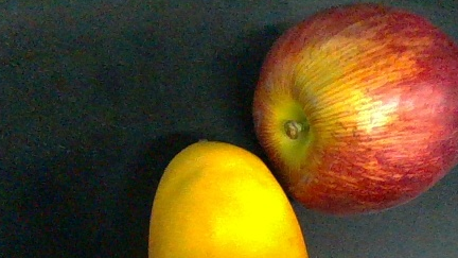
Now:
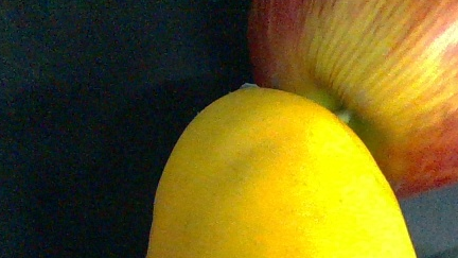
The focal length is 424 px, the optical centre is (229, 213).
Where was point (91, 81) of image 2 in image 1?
[137, 128]
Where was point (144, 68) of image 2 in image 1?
[177, 121]
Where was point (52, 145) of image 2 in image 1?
[104, 174]
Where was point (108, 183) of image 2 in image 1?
[145, 205]
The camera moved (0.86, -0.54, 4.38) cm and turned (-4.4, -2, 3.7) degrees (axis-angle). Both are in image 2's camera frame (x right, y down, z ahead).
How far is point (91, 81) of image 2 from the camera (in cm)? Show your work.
Same point in image 1: (137, 128)
Lens distortion: small
Corrected for the turn = (137, 128) rotated by (4.4, 2, -3.7) degrees = (144, 100)
Shift in x = 144 - 91 = 53 px
Pixels from centre = 144 - 229 = -85 px
Depth = (focal length · move right - pixels from centre · move ahead) / shift = (424 · 0.86 - (-85) · 4.38) / 53 = (364.64 - (-372.3)) / 53 = 736.94 / 53 = 13.9 cm
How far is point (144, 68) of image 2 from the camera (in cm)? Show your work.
Same point in image 1: (177, 121)
Lens distortion: small
Corrected for the turn = (177, 121) rotated by (4.4, 2, -3.7) degrees = (184, 90)
Shift in x = 184 - 144 = 40 px
Pixels from centre = 184 - 229 = -45 px
Depth = (focal length · move right - pixels from centre · move ahead) / shift = (424 · 0.86 - (-45) · 4.38) / 40 = (364.64 - (-197.1)) / 40 = 561.74 / 40 = 14.0 cm
